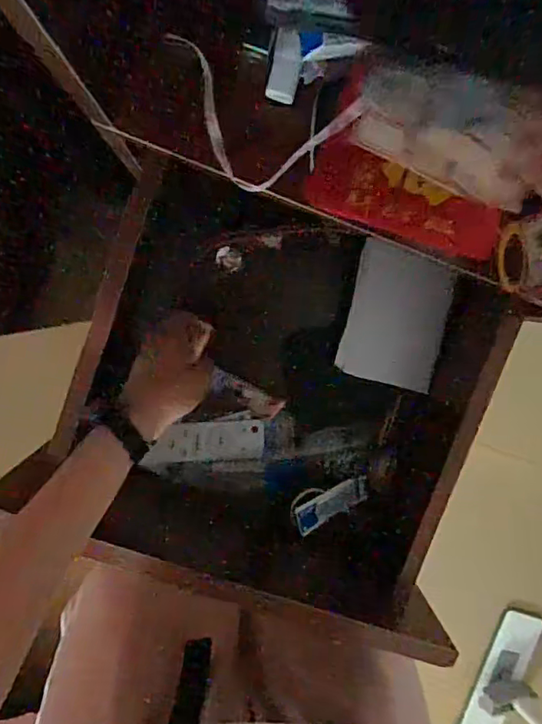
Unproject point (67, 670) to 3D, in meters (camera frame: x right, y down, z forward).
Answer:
(-0.177, 0.268, 0.468)

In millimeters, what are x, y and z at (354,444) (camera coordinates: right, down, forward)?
(85, 84, 551)

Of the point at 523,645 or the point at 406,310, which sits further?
the point at 523,645

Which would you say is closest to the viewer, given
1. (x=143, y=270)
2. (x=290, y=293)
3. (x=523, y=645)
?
(x=143, y=270)

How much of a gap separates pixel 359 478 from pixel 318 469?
0.139 ft

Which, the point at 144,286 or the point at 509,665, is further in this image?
the point at 509,665

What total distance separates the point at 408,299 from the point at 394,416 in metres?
0.116

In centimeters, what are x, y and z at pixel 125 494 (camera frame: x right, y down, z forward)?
(-14.3, 13.0, 52.7)

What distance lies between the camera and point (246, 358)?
1.814ft

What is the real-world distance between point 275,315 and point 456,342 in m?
0.175

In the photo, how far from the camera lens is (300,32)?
0.340 m

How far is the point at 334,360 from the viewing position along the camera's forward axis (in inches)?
21.60

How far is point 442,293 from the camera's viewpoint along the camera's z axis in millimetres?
488

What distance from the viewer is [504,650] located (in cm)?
136.7

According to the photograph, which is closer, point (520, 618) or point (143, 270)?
point (143, 270)

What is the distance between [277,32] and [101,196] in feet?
0.566

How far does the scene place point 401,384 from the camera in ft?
1.724

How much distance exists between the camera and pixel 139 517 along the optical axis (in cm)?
53.1

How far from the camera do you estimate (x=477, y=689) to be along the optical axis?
4.504 ft

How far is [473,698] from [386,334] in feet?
4.235

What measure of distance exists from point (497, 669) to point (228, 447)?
1231 millimetres

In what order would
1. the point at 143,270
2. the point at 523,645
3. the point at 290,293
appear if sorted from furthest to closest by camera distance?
the point at 523,645 → the point at 290,293 → the point at 143,270

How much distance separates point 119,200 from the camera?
16.88 inches
